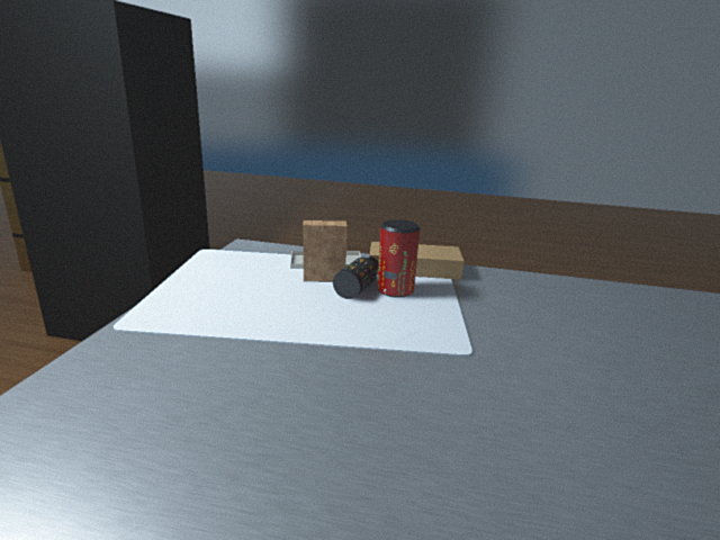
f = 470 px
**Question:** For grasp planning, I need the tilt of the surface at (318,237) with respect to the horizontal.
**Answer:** 90°.

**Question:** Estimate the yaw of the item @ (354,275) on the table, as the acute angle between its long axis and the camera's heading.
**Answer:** 23°.

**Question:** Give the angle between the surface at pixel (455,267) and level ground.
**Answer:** 90°.

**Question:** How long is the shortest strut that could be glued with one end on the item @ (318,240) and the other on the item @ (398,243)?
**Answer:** 6.1 cm.

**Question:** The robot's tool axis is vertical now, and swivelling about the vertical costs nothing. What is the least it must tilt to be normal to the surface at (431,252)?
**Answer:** 0°.

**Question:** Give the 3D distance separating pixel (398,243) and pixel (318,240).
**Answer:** 14.7 cm.

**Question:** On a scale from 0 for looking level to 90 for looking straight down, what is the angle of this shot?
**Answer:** 22°.

